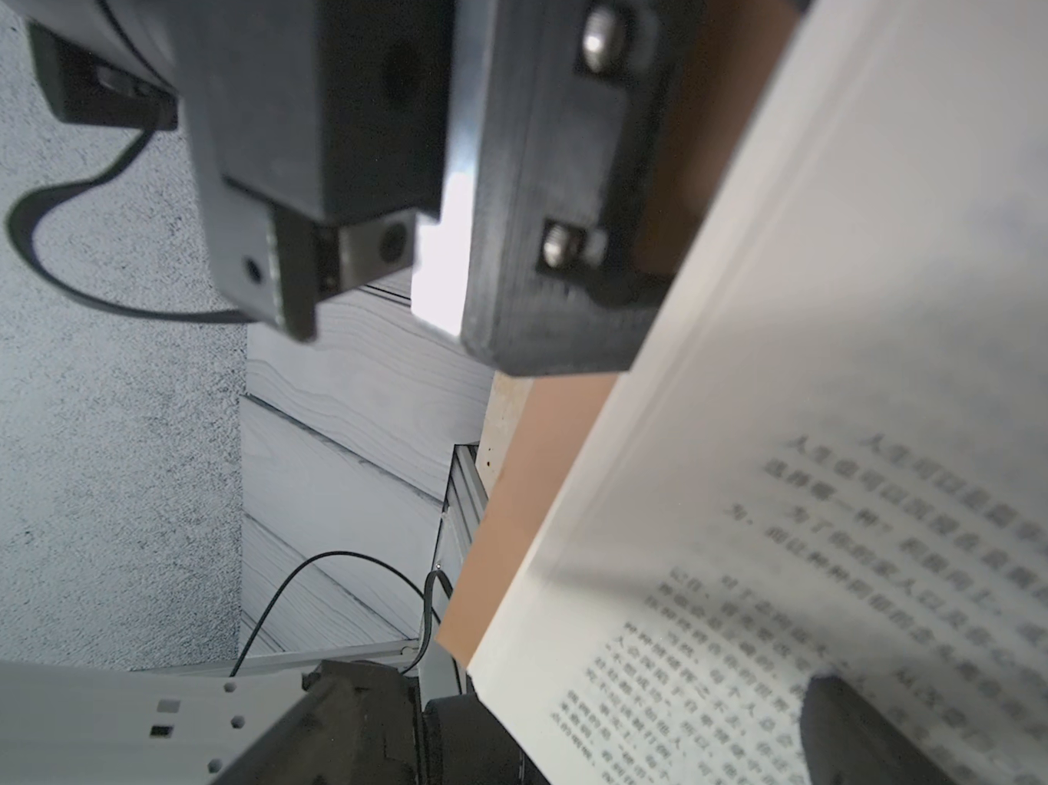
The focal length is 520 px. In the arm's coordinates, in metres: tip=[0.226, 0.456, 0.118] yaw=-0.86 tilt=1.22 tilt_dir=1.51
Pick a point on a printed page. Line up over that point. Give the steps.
Printed page: pixel (946, 470)
Going straight down, the gripper lands at: (674, 662)
Gap right in the picture ≈ 0.053 m
Gap up in the picture ≈ 0.032 m
Picture right, in the arm's axes = (cos(yaw), sin(yaw)) = (cos(-0.86), sin(-0.86)) = (0.652, -0.758)
Picture up, in the arm's axes = (-sin(yaw), cos(yaw)) = (0.758, 0.652)
Move = gap right * picture right + gap up * picture up = 0.053 * (0.652, -0.758) + 0.032 * (0.758, 0.652) = (0.059, -0.019) m
New position = tip + move = (0.226, 0.456) + (0.059, -0.019) = (0.285, 0.437) m
Distance to move = sqrt(0.059^2 + (-0.019)^2) = 0.062 m
Lined up before the move (within 0.02 m)? 0.062 >= 0.02, so no
